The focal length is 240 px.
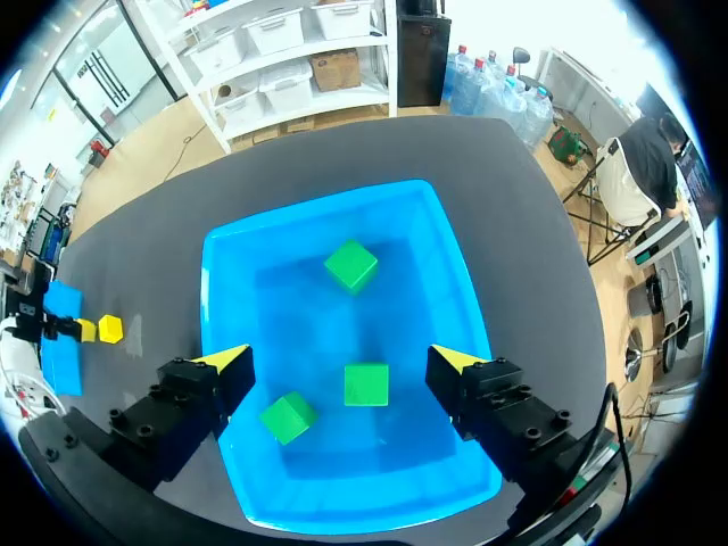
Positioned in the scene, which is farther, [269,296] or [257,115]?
[257,115]

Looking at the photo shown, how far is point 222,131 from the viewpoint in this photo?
1.209 m

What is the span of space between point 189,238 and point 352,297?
0.218 metres

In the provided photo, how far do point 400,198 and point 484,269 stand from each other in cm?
11.3

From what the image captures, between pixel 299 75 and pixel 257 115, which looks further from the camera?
pixel 257 115

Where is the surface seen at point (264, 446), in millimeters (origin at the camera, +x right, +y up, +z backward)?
(-69, -147, -146)

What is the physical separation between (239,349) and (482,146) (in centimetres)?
34.0

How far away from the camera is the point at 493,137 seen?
261mm

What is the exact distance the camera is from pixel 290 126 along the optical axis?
1.301 m

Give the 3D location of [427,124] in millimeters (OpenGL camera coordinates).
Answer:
(105, 192, -274)

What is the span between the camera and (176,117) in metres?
1.840

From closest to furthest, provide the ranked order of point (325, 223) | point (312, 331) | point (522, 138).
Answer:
point (325, 223) < point (312, 331) < point (522, 138)

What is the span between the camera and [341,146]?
10.72 inches

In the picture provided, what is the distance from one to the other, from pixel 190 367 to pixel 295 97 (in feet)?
4.693

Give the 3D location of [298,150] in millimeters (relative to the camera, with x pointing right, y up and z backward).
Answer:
(-65, 147, -278)

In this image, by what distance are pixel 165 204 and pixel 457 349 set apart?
41.6 centimetres

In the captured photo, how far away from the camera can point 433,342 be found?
0.181 metres

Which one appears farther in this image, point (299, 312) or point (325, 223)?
point (299, 312)

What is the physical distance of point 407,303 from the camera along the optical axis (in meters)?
0.195

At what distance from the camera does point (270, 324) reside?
0.201 metres

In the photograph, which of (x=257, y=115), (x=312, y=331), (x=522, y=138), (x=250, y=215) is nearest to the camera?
(x=312, y=331)

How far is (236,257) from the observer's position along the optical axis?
0.185 meters
